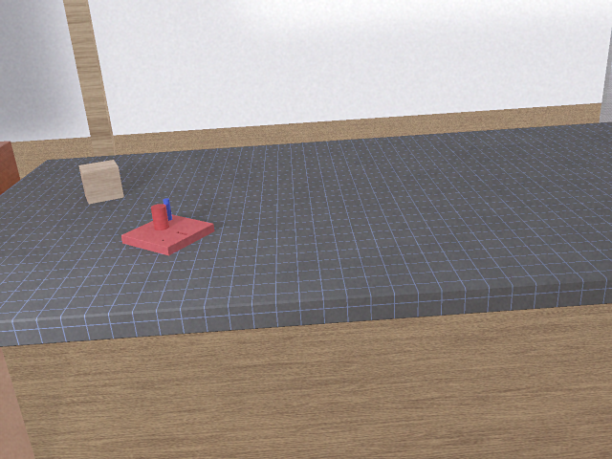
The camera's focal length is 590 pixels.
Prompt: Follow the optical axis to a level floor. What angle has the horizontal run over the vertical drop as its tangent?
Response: 67 deg

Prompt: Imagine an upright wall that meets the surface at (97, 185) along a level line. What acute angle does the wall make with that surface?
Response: 0 deg

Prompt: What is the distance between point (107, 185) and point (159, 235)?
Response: 0.212 meters

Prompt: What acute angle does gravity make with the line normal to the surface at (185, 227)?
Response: 1 deg

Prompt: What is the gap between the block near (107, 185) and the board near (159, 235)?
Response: 0.144 meters

